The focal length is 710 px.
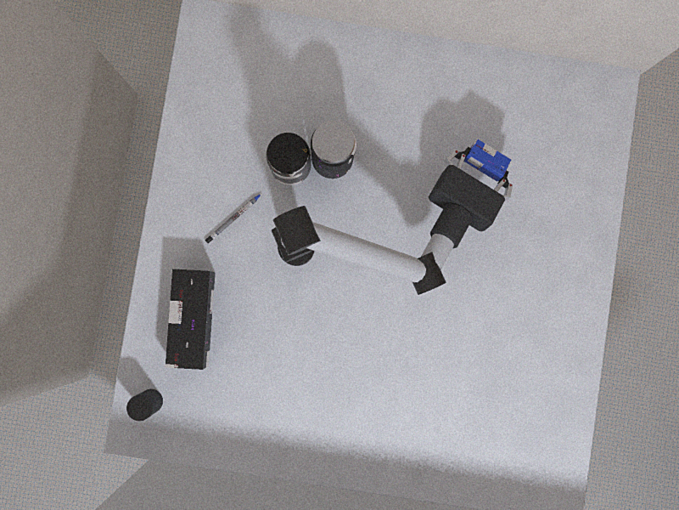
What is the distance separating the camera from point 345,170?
4.404 ft

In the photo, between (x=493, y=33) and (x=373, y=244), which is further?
(x=493, y=33)

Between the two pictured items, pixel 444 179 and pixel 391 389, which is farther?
pixel 391 389

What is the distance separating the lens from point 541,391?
54.17 inches

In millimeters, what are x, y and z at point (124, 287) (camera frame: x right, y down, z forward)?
(-693, 105, 2293)

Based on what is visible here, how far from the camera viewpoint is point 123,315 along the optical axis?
7.504 ft

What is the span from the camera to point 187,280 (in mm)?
1303

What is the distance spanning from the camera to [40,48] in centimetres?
157.0

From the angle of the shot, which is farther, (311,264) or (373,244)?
(311,264)

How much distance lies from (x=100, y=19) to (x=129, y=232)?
2.329ft

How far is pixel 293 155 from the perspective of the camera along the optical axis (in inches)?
50.05

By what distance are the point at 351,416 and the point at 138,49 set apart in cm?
154.6

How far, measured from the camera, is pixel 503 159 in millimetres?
1301

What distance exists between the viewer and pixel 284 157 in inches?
50.03

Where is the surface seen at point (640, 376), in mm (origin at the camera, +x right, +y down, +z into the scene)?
(979, 394, 2315)

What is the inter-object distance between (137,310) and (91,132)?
0.80 meters

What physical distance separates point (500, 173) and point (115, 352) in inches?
58.51

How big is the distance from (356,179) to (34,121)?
2.503 feet

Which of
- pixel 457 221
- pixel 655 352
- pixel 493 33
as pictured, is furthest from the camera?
pixel 655 352

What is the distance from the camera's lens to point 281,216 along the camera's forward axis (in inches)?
41.64

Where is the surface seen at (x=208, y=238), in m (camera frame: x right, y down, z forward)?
(-0.252, -0.032, 1.369)

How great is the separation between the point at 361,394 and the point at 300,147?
48.3 centimetres

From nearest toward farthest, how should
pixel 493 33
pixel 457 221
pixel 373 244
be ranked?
pixel 373 244 < pixel 457 221 < pixel 493 33
